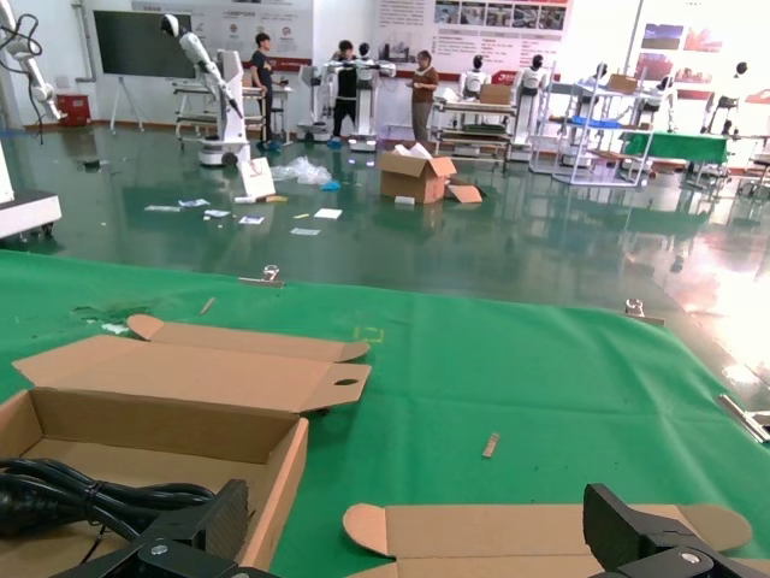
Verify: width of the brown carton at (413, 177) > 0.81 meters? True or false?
false
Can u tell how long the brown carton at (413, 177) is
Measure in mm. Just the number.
576
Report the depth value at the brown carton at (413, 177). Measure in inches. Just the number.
162.6
